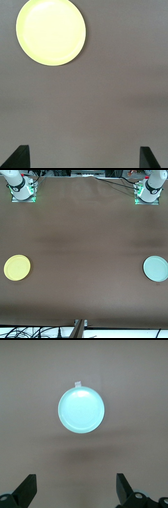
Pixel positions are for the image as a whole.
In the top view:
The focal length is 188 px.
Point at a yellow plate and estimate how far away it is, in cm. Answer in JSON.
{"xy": [51, 30], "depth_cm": 50.9}
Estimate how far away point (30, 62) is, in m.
0.536
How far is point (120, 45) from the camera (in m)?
0.529
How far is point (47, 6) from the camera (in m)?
0.491
